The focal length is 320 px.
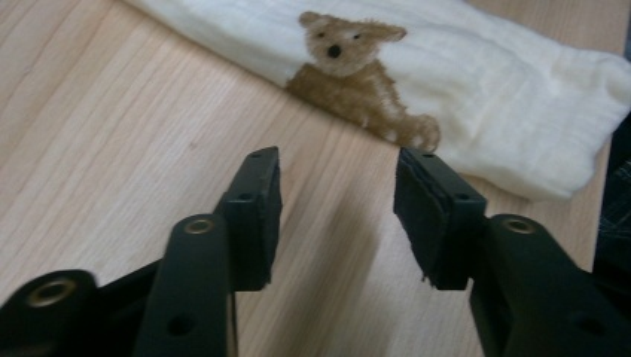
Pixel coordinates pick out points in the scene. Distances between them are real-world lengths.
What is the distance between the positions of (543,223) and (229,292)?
128 millimetres

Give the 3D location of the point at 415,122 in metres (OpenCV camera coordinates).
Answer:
(0.039, -0.022, 0.124)

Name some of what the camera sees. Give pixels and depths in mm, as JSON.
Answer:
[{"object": "cloth", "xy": [447, 82], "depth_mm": 117}]

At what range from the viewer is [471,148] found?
0.397 ft

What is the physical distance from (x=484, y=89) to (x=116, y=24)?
15.6 cm

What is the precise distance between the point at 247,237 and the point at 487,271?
54 mm

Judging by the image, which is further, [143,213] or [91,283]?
[143,213]

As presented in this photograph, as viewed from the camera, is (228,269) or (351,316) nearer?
(228,269)

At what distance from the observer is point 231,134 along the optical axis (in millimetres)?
128

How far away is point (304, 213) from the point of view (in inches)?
4.75

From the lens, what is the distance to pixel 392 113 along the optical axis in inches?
4.89

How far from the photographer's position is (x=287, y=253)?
11.5cm

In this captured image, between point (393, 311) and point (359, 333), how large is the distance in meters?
0.014

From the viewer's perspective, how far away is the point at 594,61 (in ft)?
0.424

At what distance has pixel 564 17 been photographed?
0.167m

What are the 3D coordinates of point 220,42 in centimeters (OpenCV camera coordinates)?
(-4.0, -5.7, 13.5)

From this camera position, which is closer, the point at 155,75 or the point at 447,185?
the point at 447,185

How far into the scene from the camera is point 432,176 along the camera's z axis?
3.23 inches
